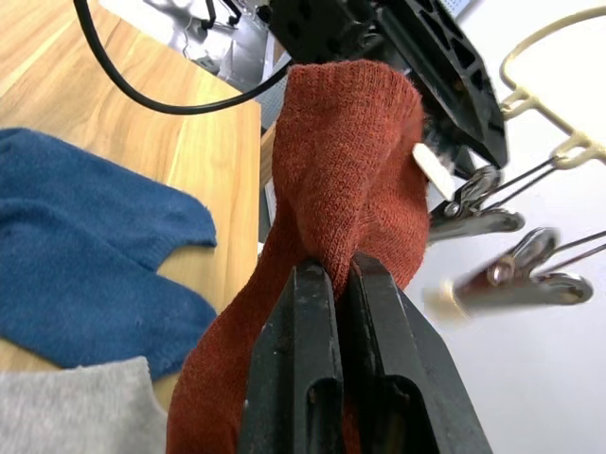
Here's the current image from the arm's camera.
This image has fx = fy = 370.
Find the distance between the rust red sock near column 350, row 161 and the camera.
1. 3.7 in 2. 2.0 in
Answer: 1
What's the camera depth reading for the point at column 78, row 148?
1. 8.1 in 2. 12.2 in 3. 18.3 in
Answer: 2
closer to camera: the point at column 282, row 297 or the point at column 373, row 207?
1. the point at column 373, row 207 2. the point at column 282, row 297
Answer: 2
farther from camera: the point at column 328, row 175 than the point at column 75, row 248?
1. No 2. Yes
Answer: 1
Please tell me the depth of the point at column 448, row 97 as seen from the camera.
1. 2.8 in 2. 14.9 in 3. 8.6 in 4. 4.9 in
Answer: 4
Give me the range from the camera to the point at column 96, row 96.
1. 7.8 in 2. 14.4 in
Answer: 2
How far apart are the rust red sock near column 350, row 161 and the point at column 78, row 148 in real space, point to point?
1. 11.8 in 2. 17.8 in
Answer: 1
